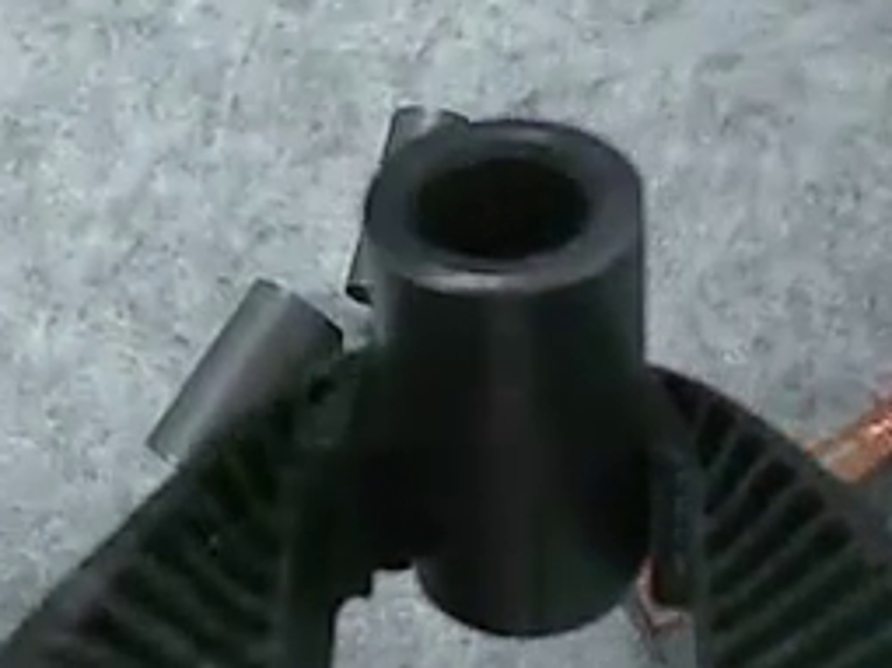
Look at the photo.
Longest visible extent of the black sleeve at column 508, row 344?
1.7 inches
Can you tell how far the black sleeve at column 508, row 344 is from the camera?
4.4 inches
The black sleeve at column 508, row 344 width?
0.8 inches
